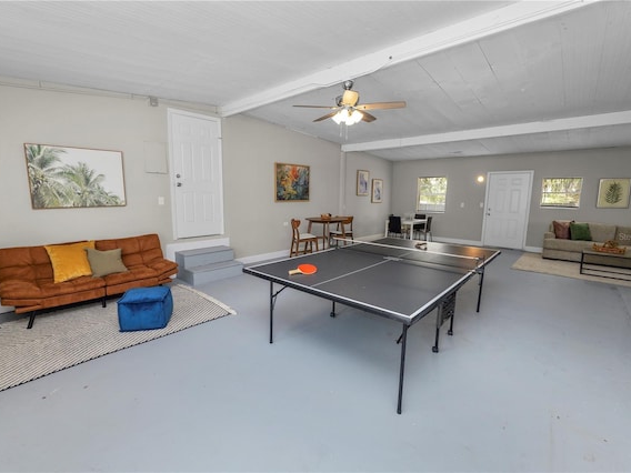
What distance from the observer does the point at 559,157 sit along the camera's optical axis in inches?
285

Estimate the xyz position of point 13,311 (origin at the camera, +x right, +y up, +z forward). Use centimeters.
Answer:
(-349, -87, 325)

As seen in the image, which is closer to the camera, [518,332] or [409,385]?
[409,385]

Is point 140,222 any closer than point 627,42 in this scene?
No

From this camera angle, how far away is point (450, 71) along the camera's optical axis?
10.5 feet

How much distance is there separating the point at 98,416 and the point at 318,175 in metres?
5.93

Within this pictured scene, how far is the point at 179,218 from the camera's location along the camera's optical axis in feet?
15.2

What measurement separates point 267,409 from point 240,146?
4.52m

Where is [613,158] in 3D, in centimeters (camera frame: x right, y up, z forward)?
(643, 170, 668)

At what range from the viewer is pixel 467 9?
7.46 ft

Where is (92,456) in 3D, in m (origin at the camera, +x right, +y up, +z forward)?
(-1.18, -1.16, 1.50)

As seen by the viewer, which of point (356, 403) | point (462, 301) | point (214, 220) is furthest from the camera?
point (214, 220)

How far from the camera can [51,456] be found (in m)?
1.49

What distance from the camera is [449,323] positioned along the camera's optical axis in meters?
3.19

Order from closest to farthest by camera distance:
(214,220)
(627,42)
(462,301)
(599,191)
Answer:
(627,42) → (462,301) → (214,220) → (599,191)

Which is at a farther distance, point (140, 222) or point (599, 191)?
point (599, 191)

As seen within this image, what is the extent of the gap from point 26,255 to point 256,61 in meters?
3.31

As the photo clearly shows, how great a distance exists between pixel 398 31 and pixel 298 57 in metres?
0.99

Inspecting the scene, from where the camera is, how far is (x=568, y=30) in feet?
8.05

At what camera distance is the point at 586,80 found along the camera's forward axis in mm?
3401

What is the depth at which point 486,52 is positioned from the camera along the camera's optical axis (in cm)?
280

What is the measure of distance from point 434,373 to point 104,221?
428 centimetres

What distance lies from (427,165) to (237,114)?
6207 mm
